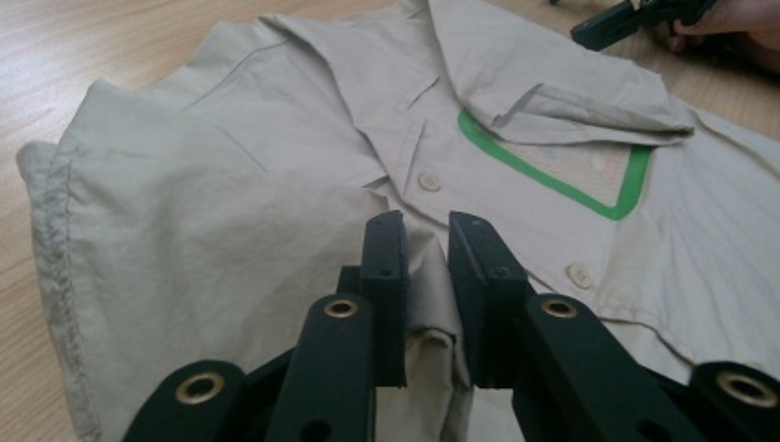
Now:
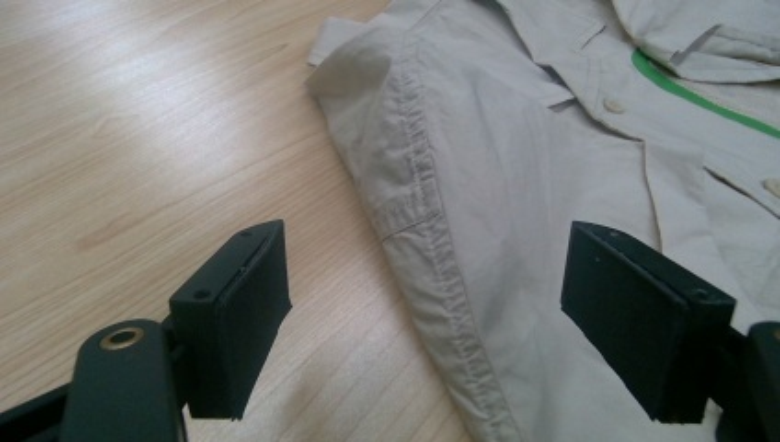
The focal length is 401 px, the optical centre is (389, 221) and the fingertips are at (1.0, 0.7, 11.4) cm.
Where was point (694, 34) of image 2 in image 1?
[517, 93]
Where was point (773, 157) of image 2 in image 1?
[582, 234]
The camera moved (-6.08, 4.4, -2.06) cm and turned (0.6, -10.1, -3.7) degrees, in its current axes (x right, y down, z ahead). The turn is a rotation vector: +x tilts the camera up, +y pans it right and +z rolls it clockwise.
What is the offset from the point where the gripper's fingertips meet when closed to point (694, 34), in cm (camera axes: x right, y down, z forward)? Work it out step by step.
In image 1: (517, 93)
Lens distortion: small
With the camera's turn undone = (517, 93) rotated by (-0.6, 10.1, 3.7) degrees = (609, 99)
Parallax in x = 609 - 694 = -85 px
Pixels from centre = 609 - 389 = 220 px
Depth = (focal length · move right - pixels from centre · move ahead) / parallax = (401 · (-6.08) - 220 · (-2.06)) / (-85) = (-2438.08 - (-453.2)) / (-85) = -1984.88 / (-85) = 23.4 cm
Right of the camera ≈ 18.0 cm
Down from the camera ≈ -11.1 cm
Offset = (right, down, depth) - fingertips = (18.0, -11.1, 23.4) - (1.0, 0.7, 11.4) = (17.0, -11.8, 12.0) cm
Between the fingers? no
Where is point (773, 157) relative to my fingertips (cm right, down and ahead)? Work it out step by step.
In image 1: (582, 234)
Lens distortion: small
With the camera's turn undone = (582, 234) rotated by (-0.6, 10.1, 3.7) degrees = (677, 256)
Parallax in y = 256 - 157 = 99 px
Pixels from centre = 256 - 221 = 35 px
Depth = (focal length · move down - pixels from centre · move ahead) / parallax = (401 · 4.4 - 35 · (-2.06)) / 99 = (1764.4 - (-72.1)) / 99 = 1836.5 / 99 = 18.6 cm
Right of the camera ≈ 18.0 cm
Down from the camera ≈ -3.0 cm
Offset = (right, down, depth) - fingertips = (18.0, -3.0, 18.6) - (1.0, 0.7, 11.4) = (17.0, -3.7, 7.2) cm
Between the fingers? no
